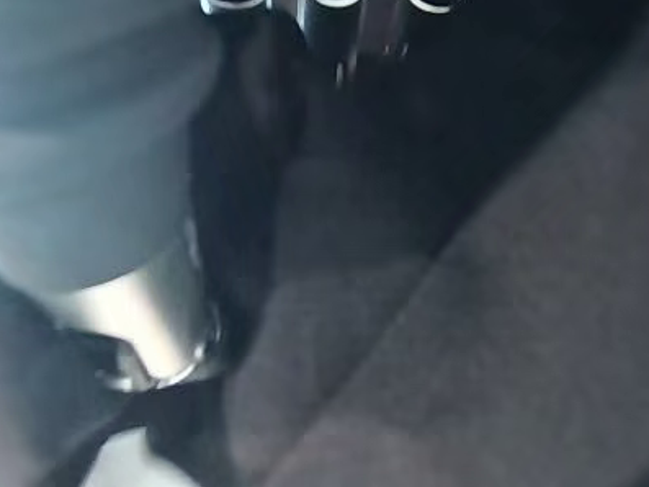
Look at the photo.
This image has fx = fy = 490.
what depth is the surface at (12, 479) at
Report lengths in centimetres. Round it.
7 cm
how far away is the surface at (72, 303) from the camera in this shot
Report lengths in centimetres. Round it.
6 cm
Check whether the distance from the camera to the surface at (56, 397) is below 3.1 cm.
No
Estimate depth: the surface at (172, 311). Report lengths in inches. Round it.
3 in
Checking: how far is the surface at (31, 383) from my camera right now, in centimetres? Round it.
7 cm
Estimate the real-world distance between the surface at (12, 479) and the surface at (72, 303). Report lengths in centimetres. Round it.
3 cm
